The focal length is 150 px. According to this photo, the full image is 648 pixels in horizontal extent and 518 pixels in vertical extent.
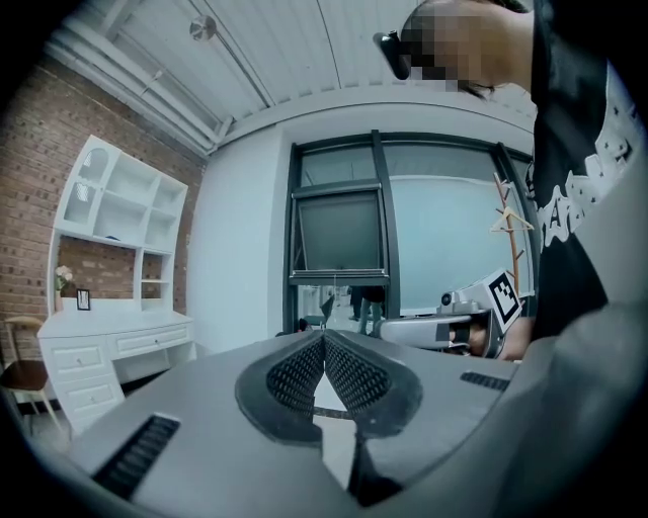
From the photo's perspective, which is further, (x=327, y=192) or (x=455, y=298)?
(x=327, y=192)

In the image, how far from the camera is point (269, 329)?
1.072 metres

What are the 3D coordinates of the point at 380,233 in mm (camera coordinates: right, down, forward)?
(498, -205, 1256)

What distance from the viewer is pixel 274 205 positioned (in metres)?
1.219

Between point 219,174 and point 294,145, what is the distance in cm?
94.8

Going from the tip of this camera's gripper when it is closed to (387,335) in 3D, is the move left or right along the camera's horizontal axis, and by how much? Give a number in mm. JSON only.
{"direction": "right", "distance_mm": 55}

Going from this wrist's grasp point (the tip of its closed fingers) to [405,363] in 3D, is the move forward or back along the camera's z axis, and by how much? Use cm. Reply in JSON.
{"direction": "back", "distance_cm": 5.4}

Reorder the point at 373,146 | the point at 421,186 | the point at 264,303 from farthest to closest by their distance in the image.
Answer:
the point at 373,146, the point at 421,186, the point at 264,303

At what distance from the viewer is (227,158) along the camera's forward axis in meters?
1.481

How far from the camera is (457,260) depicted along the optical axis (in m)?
1.102

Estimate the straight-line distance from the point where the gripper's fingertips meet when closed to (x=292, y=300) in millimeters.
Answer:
1382

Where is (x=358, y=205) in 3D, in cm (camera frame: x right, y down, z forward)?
(35.4, -49.3, 140.8)

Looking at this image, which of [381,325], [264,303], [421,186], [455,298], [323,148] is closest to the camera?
[381,325]

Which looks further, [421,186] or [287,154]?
[287,154]

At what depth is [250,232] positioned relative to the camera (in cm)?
119.4

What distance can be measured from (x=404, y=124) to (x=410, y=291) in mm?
1705

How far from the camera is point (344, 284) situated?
1222 mm

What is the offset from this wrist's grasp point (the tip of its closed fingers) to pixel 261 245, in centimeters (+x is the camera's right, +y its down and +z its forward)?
(-48.0, -14.4, 103.7)

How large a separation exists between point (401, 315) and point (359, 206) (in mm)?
1048

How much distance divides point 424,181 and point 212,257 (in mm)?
2195

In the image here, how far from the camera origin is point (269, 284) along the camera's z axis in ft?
3.678

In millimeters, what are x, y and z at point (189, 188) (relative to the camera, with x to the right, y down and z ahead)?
(-1571, -814, 1389)

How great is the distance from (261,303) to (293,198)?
1.014 meters

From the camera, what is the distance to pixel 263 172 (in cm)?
126.4

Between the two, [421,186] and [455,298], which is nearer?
[455,298]

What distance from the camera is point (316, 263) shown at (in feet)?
5.000

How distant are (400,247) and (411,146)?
1172 millimetres
